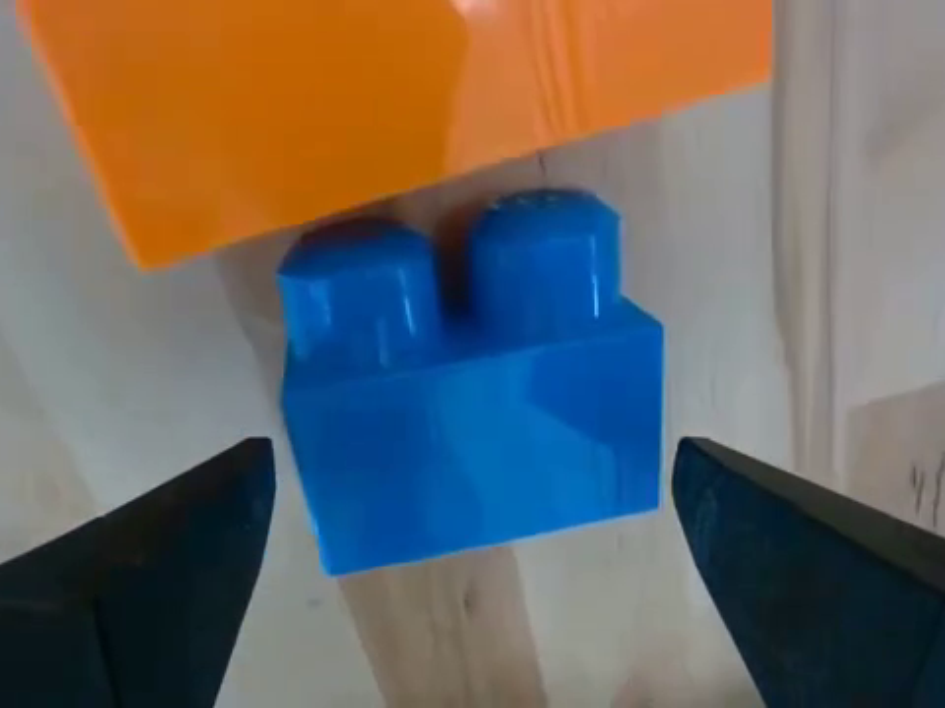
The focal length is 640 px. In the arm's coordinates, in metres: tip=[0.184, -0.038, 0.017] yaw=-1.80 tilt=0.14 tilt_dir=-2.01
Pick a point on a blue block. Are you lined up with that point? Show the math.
Blue block: at (473, 412)
Going straight down, the gripper lands at: (479, 465)
Gap right in the image ≈ -0.002 m
Gap up in the image ≈ 0.012 m
Image right, in the arm's axes = (cos(yaw), sin(yaw)) = (cos(-1.80), sin(-1.80)) = (-0.227, -0.974)
Image up, in the arm's axes = (-sin(yaw), cos(yaw)) = (0.974, -0.227)
Move = gap right * image right + gap up * image up = -0.002 * (-0.227, -0.974) + 0.012 * (0.974, -0.227) = (0.012, -0.001) m
New position = tip + move = (0.184, -0.038) + (0.012, -0.001) = (0.196, -0.039) m
Distance to move = sqrt(0.012^2 + (-0.001)^2) = 0.012 m
Lined up (within 0.02 m)? 0.012 < 0.02, so yes
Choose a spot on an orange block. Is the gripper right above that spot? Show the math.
Orange block: at (266, 111)
Going straight down, the gripper lands at: (479, 465)
Gap right in the image ≈ -0.031 m
Gap up in the image ≈ 0.057 m
Image right, in the arm's axes = (cos(yaw), sin(yaw)) = (cos(-1.80), sin(-1.80)) = (-0.227, -0.974)
Image up, in the arm's axes = (-sin(yaw), cos(yaw)) = (0.974, -0.227)
Move = gap right * image right + gap up * image up = -0.031 * (-0.227, -0.974) + 0.057 * (0.974, -0.227) = (0.063, 0.017) m
New position = tip + move = (0.184, -0.038) + (0.063, 0.017) = (0.247, -0.021) m
Distance to move = sqrt(0.063^2 + 0.017^2) = 0.065 m
Lined up (within 0.02 m)? 0.065 >= 0.02, so no
